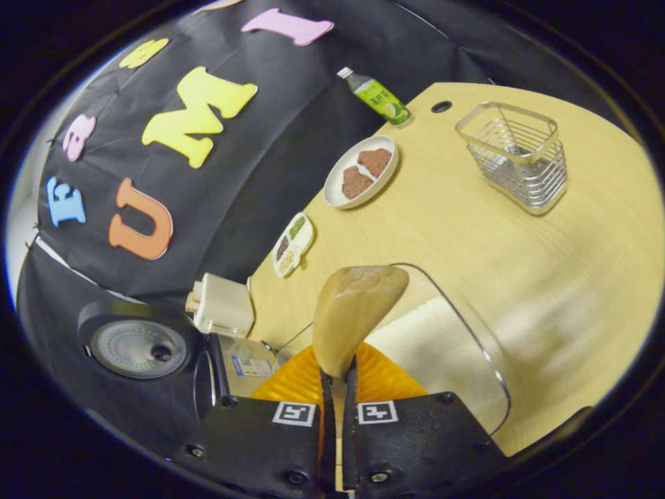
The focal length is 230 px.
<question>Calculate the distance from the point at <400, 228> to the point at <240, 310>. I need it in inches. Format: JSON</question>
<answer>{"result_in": 18.7}</answer>
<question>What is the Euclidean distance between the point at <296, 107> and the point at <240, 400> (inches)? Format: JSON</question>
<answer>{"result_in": 27.6}</answer>
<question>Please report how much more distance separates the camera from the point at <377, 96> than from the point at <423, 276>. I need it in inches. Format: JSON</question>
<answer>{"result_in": 3.2}</answer>
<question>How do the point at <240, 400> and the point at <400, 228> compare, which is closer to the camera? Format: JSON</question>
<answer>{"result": "point at <240, 400>"}</answer>
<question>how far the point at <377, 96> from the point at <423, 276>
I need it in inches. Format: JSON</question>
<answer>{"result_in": 15.9}</answer>
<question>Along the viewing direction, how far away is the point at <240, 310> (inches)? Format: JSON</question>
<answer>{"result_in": 21.6}</answer>
